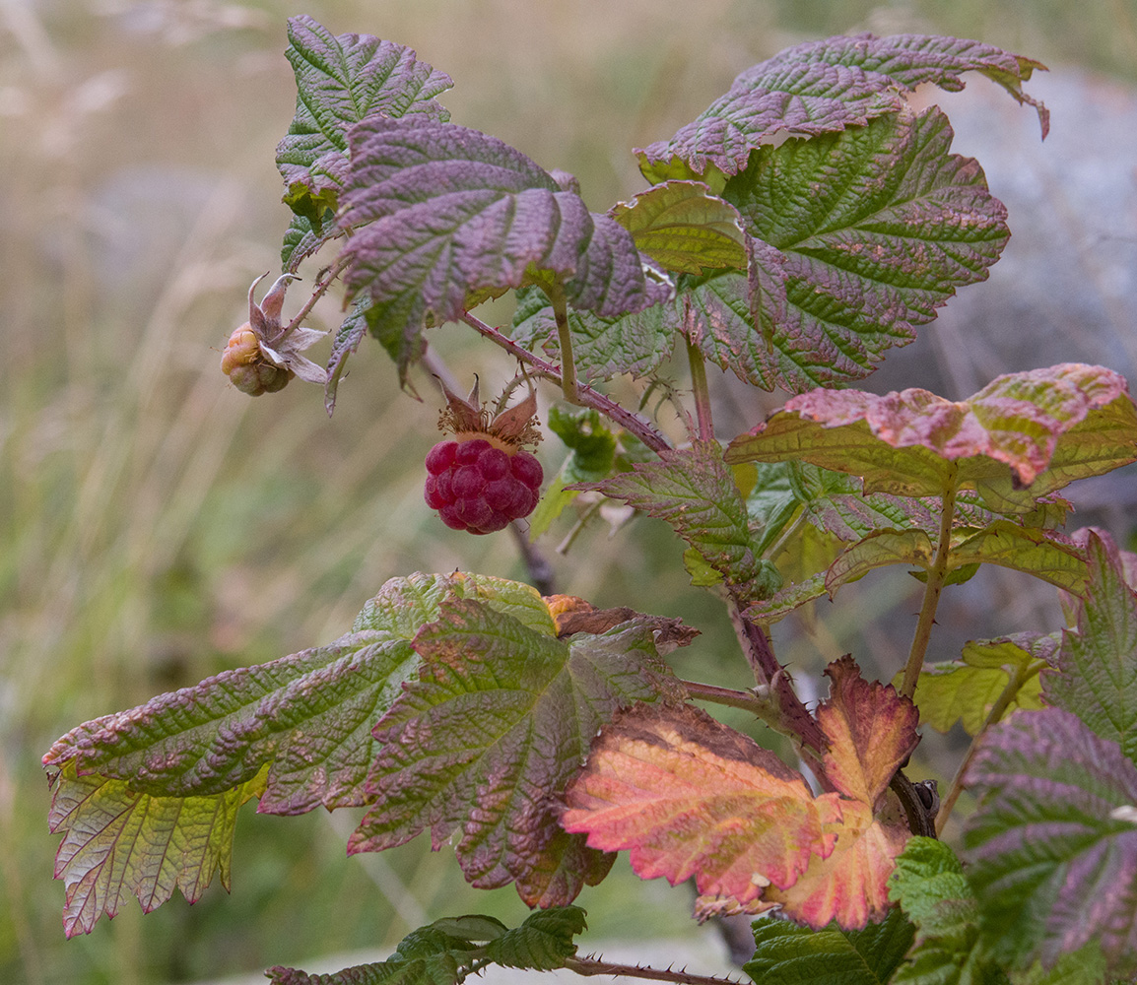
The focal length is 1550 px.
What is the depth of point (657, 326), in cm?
21.4
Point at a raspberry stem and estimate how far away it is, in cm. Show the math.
Position in the image: (582, 389)
Endpoints: (462, 316), (669, 448)
Size in pixels = √((669 − 462)² + (448 − 316)²) = 246 px
Real size ≈ 3.2 cm
Distance from the camera = focal length × real size / size in pixels = 1550 × 3.2 / 246 = 20.2 cm
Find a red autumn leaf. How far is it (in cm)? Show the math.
Position in the image: (755, 807)
Endpoints: (568, 800), (902, 810)
Size in pixels = √((902 − 568)² + (810 − 800)²) = 334 px
Real size ≈ 3.8 cm
Distance from the camera = focal length × real size / size in pixels = 1550 × 3.8 / 334 = 17.6 cm
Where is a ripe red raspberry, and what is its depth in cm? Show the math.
Position in the image: (484, 467)
Endpoints: (471, 532), (477, 384)
Size in pixels = √((477 − 471)² + (532 − 384)²) = 148 px
Real size ≈ 2.0 cm
Distance from the camera = focal length × real size / size in pixels = 1550 × 2.0 / 148 = 20.9 cm
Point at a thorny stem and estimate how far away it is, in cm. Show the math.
Position in the image: (932, 589)
Endpoints: (907, 695), (958, 468)
Size in pixels = √((958 − 907)² + (695 − 468)²) = 233 px
Real size ≈ 2.9 cm
Distance from the camera = focal length × real size / size in pixels = 1550 × 2.9 / 233 = 19.3 cm
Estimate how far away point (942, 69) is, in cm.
20.6
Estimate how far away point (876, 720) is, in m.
0.186
